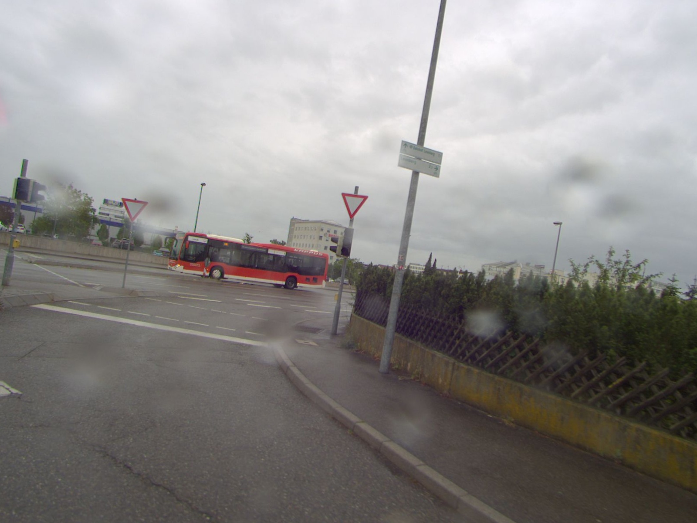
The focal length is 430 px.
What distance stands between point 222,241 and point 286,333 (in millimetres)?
20534

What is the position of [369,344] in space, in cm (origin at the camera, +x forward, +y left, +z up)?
(925, -45, -173)

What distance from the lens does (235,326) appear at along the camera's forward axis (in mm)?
11316

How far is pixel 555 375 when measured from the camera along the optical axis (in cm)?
485

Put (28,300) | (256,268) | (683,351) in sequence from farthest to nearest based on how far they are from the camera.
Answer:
(256,268)
(28,300)
(683,351)

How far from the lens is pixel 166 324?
976 cm

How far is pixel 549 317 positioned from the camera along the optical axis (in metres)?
5.09

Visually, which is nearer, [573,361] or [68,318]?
[573,361]

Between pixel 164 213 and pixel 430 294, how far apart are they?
10.6 m

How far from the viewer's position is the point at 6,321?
7.15 metres

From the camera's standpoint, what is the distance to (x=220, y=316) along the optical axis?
42.3ft

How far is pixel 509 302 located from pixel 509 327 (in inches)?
13.9

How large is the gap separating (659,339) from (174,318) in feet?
32.6

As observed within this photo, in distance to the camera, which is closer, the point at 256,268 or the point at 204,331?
the point at 204,331

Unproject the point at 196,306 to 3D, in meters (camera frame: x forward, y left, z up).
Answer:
(14.40, 5.07, -1.44)

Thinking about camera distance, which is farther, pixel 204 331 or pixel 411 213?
pixel 204 331

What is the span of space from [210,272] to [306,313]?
1340 cm

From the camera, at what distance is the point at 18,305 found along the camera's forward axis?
8.22 m

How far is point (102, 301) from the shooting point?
37.8 feet

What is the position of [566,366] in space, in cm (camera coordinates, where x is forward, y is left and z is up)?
(480, -247, -114)

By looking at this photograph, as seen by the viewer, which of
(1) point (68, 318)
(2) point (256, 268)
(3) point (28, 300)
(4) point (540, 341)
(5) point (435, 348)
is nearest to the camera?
(4) point (540, 341)

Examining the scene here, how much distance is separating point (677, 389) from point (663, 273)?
6200 mm

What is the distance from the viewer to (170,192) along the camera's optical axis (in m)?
14.9
